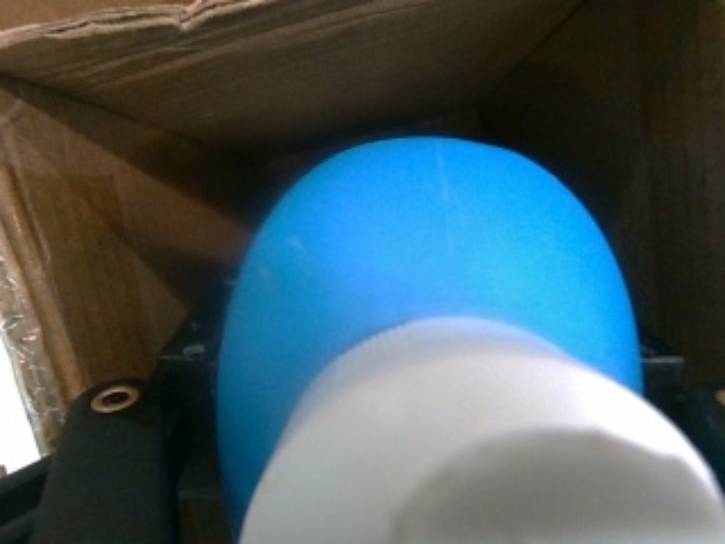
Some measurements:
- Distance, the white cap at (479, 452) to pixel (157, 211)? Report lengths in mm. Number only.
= 81
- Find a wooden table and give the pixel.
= not in view
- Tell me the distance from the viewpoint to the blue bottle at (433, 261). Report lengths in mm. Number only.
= 73
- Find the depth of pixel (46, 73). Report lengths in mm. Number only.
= 65
